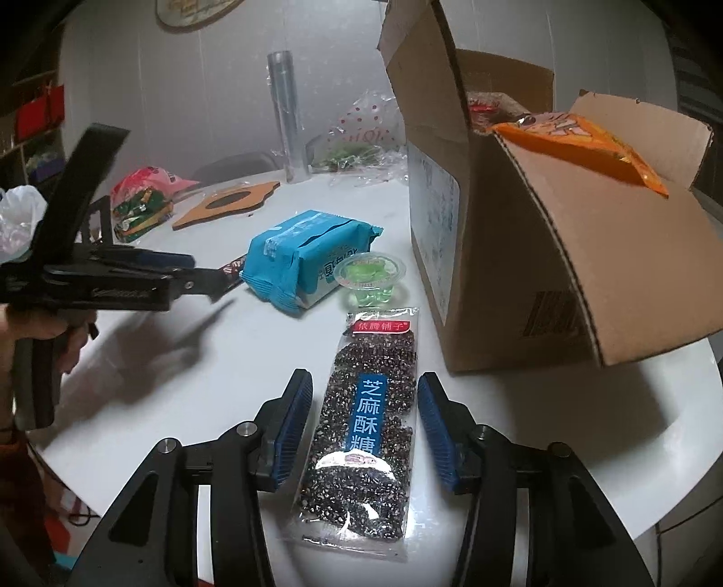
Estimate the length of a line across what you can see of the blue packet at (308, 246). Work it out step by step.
Actual size ≈ 8.7 cm
Edges: (262, 299), (337, 215)
Size in the image = √((337 - 262)² + (299 - 215)²) = 113 px
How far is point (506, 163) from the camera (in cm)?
6.7
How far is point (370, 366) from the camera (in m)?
0.134
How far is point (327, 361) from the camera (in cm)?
15.5
